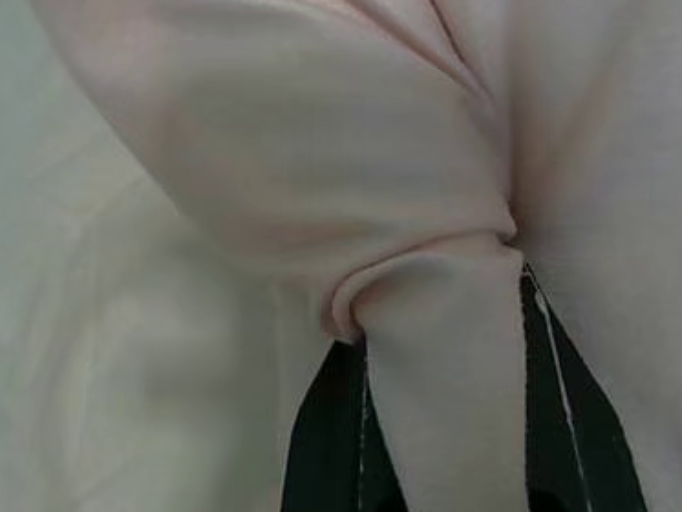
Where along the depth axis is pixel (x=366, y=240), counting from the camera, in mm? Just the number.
78
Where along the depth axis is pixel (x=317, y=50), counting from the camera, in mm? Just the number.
79
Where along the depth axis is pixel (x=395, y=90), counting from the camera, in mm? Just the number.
79
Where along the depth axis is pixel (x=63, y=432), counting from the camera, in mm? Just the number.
236
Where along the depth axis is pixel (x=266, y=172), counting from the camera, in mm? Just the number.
82
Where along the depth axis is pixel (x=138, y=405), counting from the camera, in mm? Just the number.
226
